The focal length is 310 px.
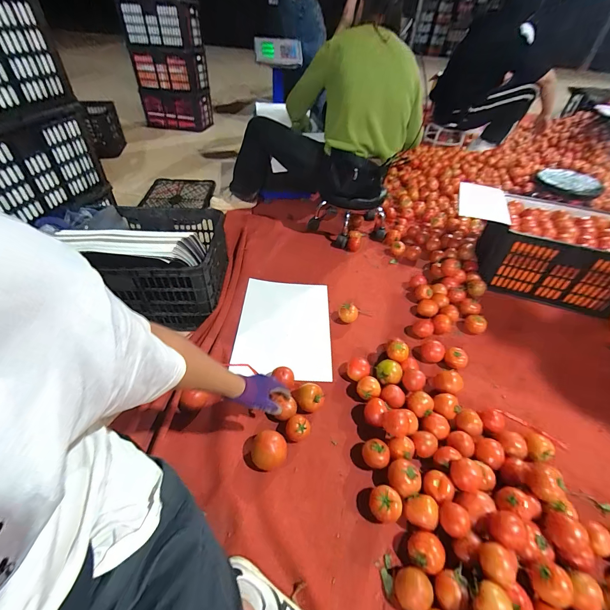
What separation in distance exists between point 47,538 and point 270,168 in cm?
142.2

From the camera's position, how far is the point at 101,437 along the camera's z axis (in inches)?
11.87

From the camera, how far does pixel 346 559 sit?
0.602 meters

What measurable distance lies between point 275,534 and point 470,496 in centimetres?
40.8

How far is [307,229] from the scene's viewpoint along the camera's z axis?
1.467 meters

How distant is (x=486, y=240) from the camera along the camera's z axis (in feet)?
3.759

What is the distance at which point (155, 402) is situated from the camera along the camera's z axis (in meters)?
0.783

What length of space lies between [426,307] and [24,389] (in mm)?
1076

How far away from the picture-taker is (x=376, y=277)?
4.057 feet

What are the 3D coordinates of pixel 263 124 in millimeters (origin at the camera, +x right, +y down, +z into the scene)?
(-174, -750, 1276)

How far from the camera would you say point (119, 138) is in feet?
6.483

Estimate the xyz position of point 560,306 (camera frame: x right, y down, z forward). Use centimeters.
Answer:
(94.4, 0.5, 113.6)

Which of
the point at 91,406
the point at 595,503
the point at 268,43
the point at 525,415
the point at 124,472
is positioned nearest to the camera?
the point at 91,406

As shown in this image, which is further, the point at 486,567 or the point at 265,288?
the point at 265,288

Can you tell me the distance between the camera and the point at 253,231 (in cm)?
139.2

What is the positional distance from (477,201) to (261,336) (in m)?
0.956

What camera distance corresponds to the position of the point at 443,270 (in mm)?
1211

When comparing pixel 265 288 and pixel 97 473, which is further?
pixel 265 288

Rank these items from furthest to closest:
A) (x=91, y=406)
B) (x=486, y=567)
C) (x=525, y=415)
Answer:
(x=525, y=415) > (x=486, y=567) > (x=91, y=406)

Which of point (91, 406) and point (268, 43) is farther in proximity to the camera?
point (268, 43)

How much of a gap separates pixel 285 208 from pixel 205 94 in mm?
1374

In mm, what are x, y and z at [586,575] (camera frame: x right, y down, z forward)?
(509, 489, 556)

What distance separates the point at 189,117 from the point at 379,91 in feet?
5.561
